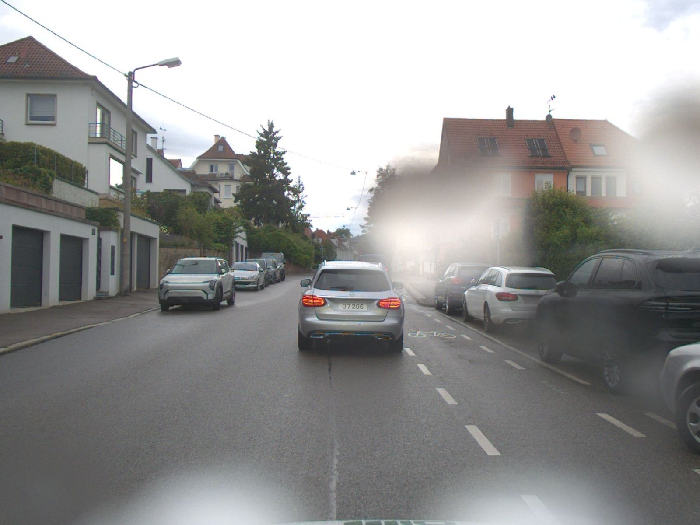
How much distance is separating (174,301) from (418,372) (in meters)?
13.2

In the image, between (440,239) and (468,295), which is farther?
(440,239)

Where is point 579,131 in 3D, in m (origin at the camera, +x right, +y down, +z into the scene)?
(18.79, -10.27, 57.41)

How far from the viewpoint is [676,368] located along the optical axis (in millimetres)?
6133

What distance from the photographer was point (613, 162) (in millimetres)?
55430

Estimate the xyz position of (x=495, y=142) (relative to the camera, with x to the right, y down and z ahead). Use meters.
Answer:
(11.91, -9.34, 57.57)

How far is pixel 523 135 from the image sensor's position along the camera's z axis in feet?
191

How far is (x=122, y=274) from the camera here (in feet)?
88.3

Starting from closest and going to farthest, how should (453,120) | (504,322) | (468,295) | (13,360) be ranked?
(13,360) → (504,322) → (468,295) → (453,120)

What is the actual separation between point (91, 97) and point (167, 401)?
36879 millimetres

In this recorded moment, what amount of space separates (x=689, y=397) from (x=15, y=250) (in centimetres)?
1754

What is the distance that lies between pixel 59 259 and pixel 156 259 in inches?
469

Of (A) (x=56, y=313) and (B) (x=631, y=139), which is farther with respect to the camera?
(B) (x=631, y=139)

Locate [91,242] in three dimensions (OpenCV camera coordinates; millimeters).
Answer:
(-8641, -651, 23801)

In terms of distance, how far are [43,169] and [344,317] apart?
2008 cm

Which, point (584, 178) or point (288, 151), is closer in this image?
point (584, 178)

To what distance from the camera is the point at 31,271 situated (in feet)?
64.5

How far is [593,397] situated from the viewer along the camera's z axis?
325 inches

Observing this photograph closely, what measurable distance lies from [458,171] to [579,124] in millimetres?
12465

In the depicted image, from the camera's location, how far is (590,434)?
6373mm

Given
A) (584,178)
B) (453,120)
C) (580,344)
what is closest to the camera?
(580,344)

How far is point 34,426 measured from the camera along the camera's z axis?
682 cm

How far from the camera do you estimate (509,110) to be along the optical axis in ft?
194
